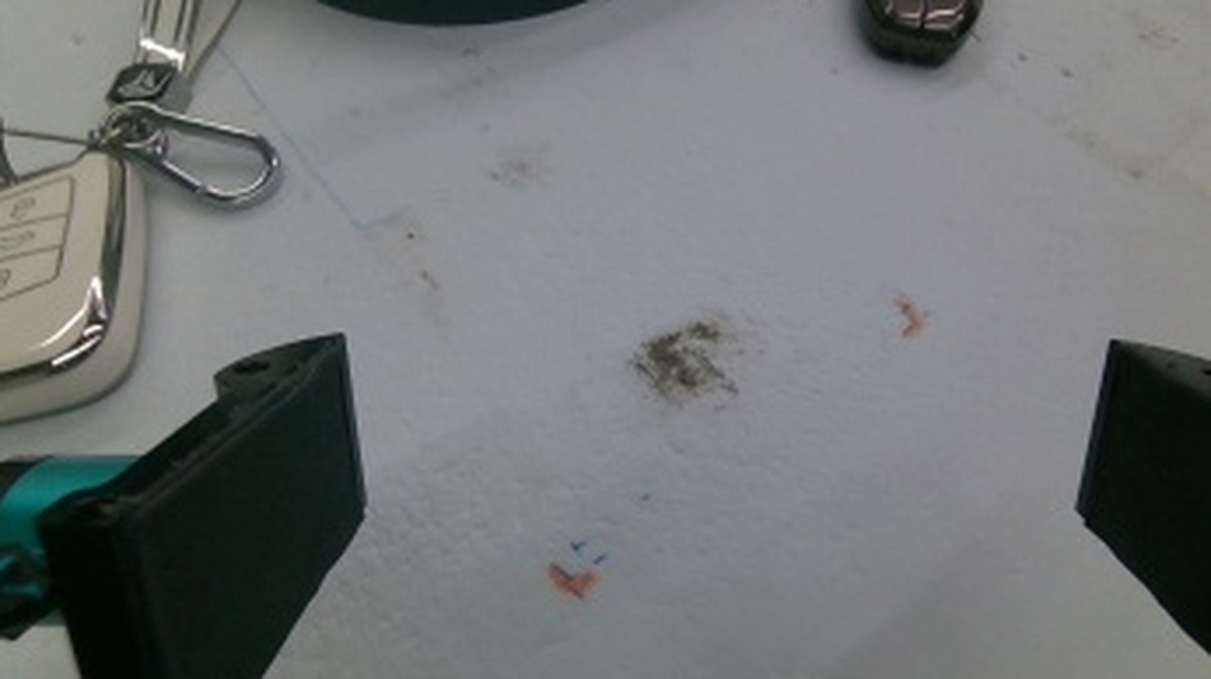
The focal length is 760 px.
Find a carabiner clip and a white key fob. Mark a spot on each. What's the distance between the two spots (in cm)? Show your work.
Carabiner clip: at (134, 127), depth ≈ 19.6 cm
White key fob: at (22, 330), depth ≈ 15.1 cm
Offset across the image ≈ 5.3 cm
Depth offset = 19.6 − 15.1 = 4.5 cm
Total distance = √(offset across the image² + depth offset²) = √(5.3² + 4.5²) = 7.0 cm
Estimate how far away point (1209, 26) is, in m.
0.259
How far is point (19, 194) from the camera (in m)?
0.172
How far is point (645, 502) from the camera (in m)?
0.152
